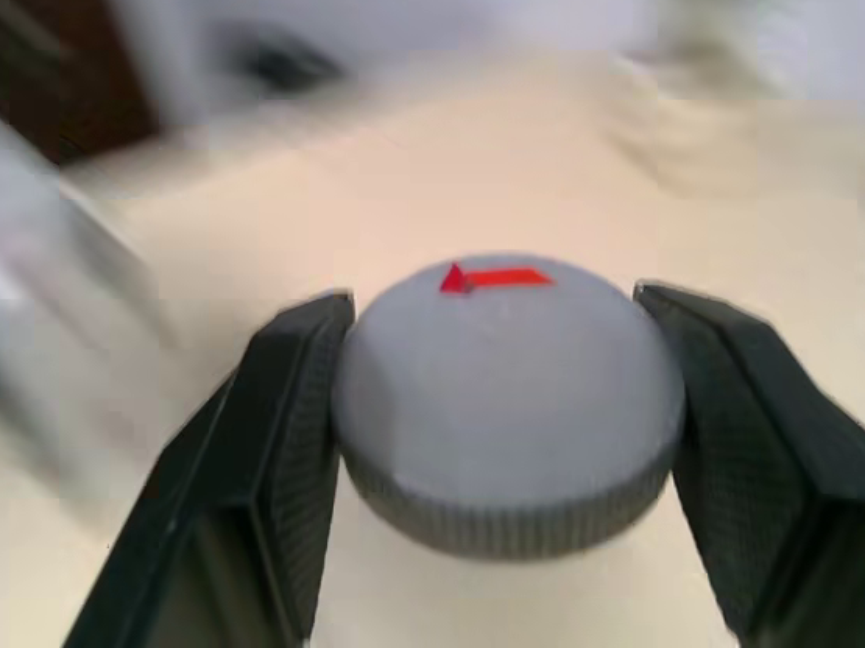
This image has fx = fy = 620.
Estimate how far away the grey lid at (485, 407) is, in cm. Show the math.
Actual size ≈ 4.5 cm
Edge pixels: (332, 407), (683, 407)
Size in the image = 683 - 332 = 351 px
Distance from the camera = focal length × actual size / size in the image = 620 × 4.5 / 351 = 7.9 cm
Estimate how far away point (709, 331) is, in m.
0.075
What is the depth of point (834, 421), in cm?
6.2
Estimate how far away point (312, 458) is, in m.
0.073
